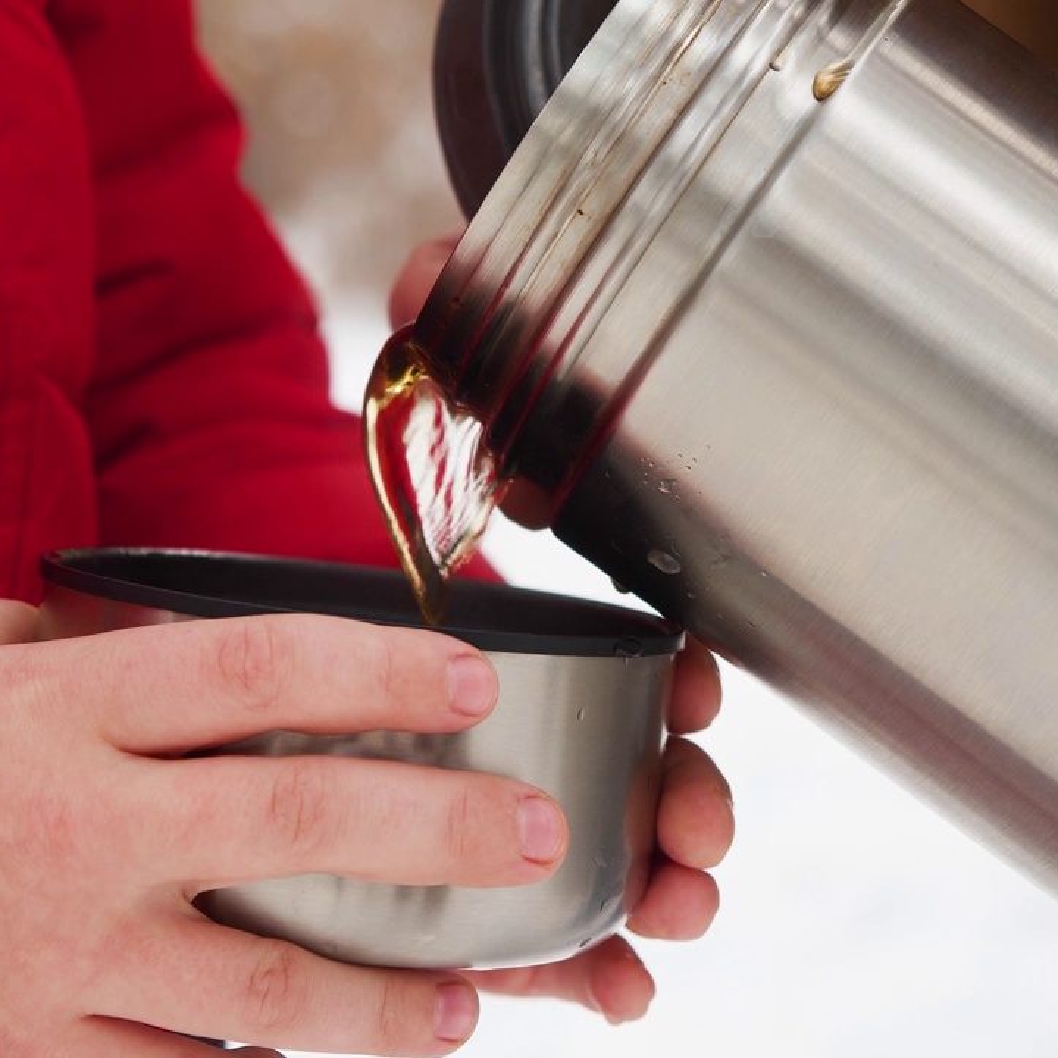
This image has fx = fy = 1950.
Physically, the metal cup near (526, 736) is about 3.3 inches in length.
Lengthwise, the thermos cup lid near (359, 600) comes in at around 3.9 inches.
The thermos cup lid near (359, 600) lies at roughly 12.3 inches from the camera.
